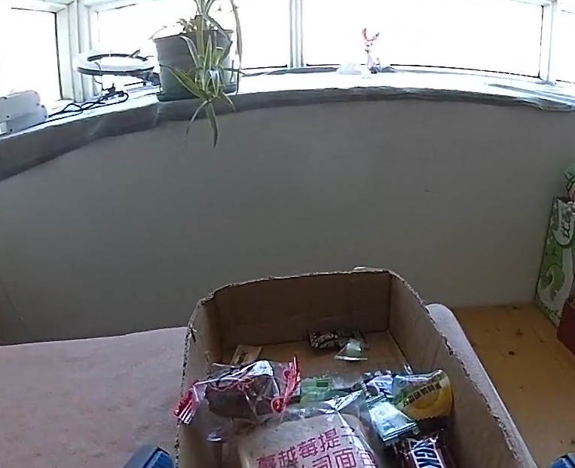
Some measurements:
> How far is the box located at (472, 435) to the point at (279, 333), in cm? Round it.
20
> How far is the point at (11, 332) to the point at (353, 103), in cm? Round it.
83
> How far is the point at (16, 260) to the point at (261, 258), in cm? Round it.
50
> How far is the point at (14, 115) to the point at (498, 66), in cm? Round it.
145
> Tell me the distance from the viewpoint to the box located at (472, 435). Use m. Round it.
0.24
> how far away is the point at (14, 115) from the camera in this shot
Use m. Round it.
0.80
